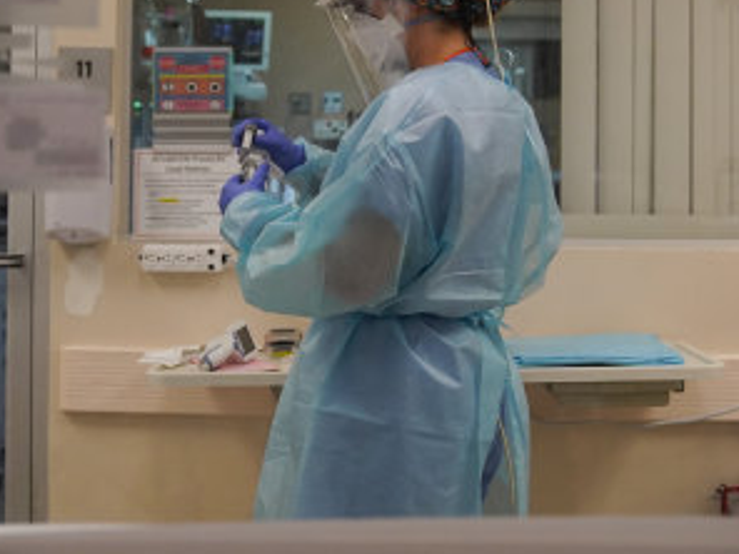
Can you estimate how long the hand sanitizer dispenser is?
[A] 0.25 metres
[B] 0.47 metres
Answer: [A] 0.25 metres
camera to the hand sanitizer dispenser distance pls
[A] 3.10 metres
[B] 2.20 metres
Answer: [B] 2.20 metres
